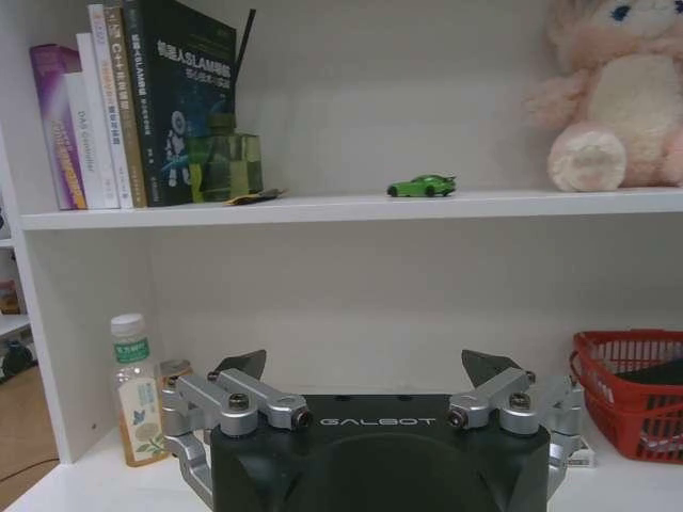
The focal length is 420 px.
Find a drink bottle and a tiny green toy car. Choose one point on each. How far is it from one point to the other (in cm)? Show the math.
Drink bottle: pixel (134, 389), depth ≈ 54.5 cm
Tiny green toy car: pixel (422, 187), depth ≈ 47.3 cm
Offset in the image plane ≈ 44.0 cm
Depth offset = 54.5 - 47.3 = 7.2 cm
Distance = √(offset in the image plane² + depth offset²) = √(44.0² + 7.2²) = 44.6 cm
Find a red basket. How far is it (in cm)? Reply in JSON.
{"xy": [635, 389], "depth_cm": 49.8}
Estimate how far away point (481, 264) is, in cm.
66.7
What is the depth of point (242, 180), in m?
0.567
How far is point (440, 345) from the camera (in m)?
0.706
